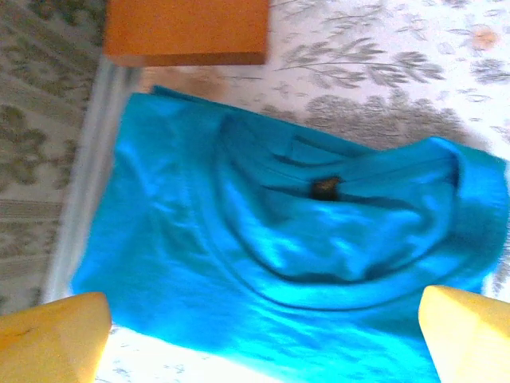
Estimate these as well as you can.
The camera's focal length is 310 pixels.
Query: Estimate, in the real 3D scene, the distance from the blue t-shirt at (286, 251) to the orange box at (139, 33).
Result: about 18.8cm
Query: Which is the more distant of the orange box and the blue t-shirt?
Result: the orange box
